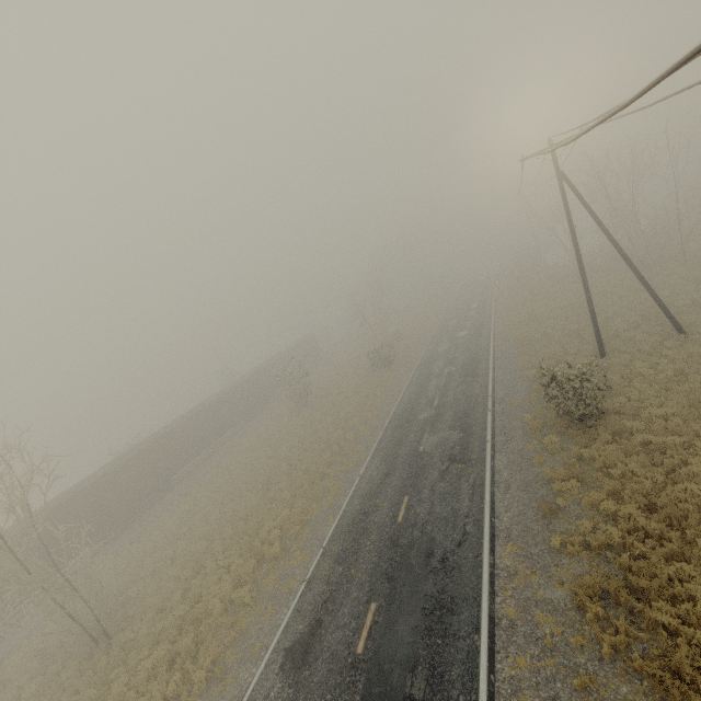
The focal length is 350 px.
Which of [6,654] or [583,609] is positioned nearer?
[583,609]

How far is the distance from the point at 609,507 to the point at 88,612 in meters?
26.3

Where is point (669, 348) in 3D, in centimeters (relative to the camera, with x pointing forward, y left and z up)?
(1834, -1671, 9)

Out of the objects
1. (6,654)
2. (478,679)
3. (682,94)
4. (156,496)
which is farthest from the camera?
(682,94)

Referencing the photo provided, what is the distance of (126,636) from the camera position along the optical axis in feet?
52.2

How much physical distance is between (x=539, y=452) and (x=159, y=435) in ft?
98.7

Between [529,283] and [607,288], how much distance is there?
14.1m

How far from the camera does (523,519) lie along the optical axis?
41.1 feet

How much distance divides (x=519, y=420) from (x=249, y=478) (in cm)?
1905

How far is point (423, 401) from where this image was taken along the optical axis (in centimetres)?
2528

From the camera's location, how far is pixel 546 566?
1059 cm

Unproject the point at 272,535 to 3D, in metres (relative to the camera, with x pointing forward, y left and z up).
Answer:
(17.80, 3.98, -9.37)

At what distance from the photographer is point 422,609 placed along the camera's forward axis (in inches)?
426

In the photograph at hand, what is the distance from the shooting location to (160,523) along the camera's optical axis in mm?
26750

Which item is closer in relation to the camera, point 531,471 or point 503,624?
point 503,624

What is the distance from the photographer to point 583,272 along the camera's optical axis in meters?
19.0

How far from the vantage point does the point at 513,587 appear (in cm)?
1045

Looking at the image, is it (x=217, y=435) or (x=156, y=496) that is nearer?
(x=156, y=496)

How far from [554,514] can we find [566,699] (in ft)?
17.1

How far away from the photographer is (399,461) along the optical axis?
1923cm

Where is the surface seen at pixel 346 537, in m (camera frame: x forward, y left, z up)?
(15.51, 0.17, -8.26)

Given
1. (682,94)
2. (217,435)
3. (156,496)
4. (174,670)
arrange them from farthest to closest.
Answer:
(682,94) → (217,435) → (156,496) → (174,670)
